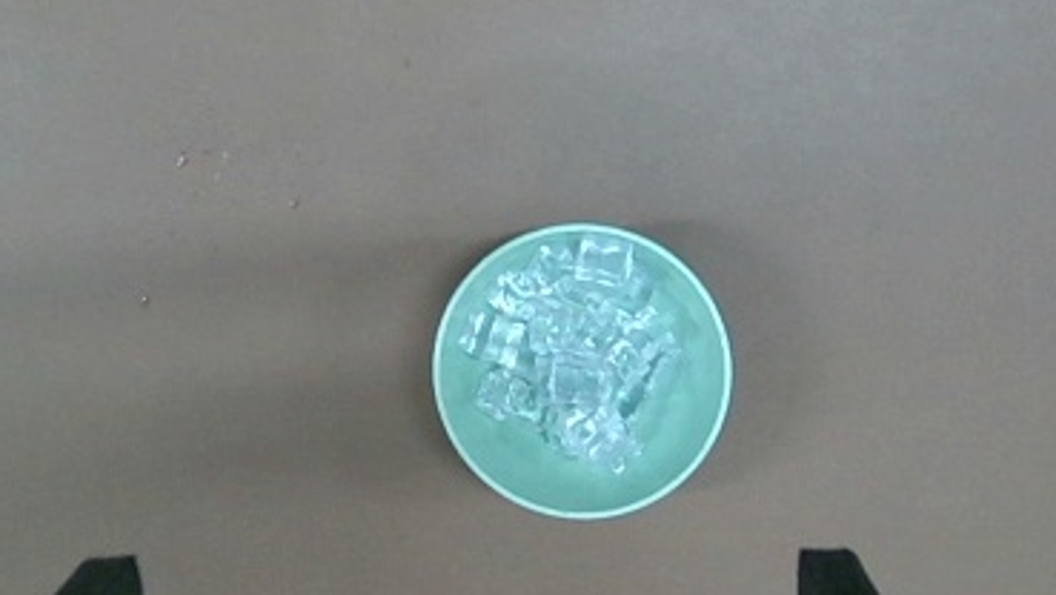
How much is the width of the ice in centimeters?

About 9.4 cm.

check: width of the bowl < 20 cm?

yes

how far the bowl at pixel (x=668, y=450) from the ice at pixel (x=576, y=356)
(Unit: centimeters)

I'd say 6.1 cm.

